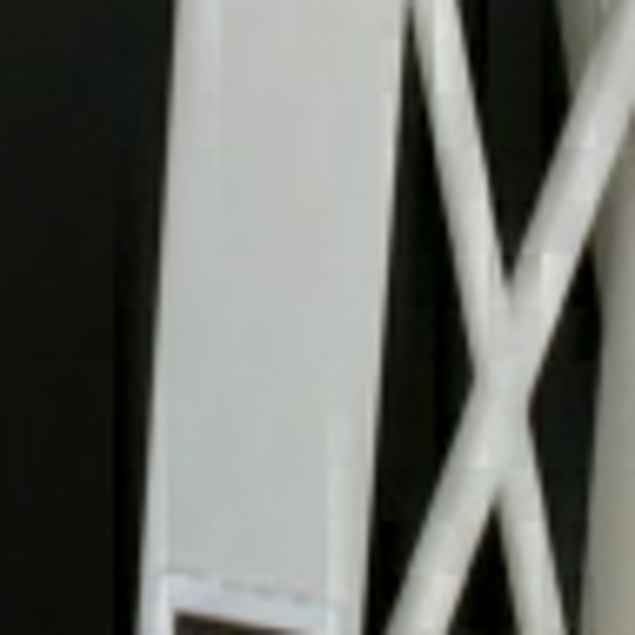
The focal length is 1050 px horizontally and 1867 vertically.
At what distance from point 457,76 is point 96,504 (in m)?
0.122

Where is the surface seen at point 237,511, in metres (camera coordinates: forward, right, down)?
(0.142, -0.011, 0.015)

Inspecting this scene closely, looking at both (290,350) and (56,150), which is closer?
(290,350)

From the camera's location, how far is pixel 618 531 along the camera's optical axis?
0.159m

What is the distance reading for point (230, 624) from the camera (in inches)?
5.62

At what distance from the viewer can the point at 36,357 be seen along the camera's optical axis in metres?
0.237

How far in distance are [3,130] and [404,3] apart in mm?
121

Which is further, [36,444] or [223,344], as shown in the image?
[36,444]

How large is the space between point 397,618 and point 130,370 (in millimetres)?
100

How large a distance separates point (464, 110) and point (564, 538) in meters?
0.112

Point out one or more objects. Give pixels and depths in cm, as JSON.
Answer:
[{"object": "chair", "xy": [484, 350], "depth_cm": 15.3}]

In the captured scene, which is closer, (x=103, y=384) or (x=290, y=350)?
(x=290, y=350)

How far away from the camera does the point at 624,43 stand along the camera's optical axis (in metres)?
0.150

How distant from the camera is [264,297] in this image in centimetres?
14.1

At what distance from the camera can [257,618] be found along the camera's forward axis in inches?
5.63

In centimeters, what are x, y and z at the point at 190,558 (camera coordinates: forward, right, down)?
(14.2, -1.7, 1.8)

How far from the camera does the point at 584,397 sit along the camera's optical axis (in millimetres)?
243

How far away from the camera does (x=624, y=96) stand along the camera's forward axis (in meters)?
0.150
